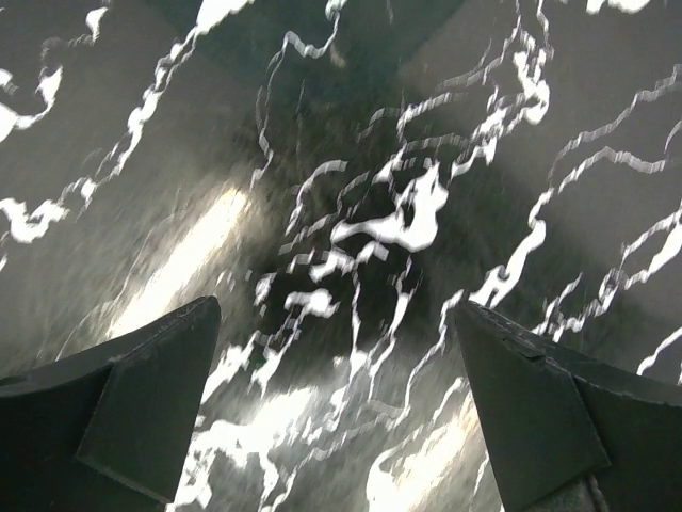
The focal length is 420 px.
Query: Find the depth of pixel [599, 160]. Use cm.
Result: I'd say 20 centimeters.
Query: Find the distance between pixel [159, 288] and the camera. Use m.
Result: 0.19 meters or so.
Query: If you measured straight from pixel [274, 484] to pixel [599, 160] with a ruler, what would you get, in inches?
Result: I'd say 9 inches.
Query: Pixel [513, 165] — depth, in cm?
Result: Around 20 centimeters.
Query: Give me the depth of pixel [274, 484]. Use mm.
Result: Close to 200 millimeters.
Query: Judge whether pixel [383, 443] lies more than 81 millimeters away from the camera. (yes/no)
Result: Yes
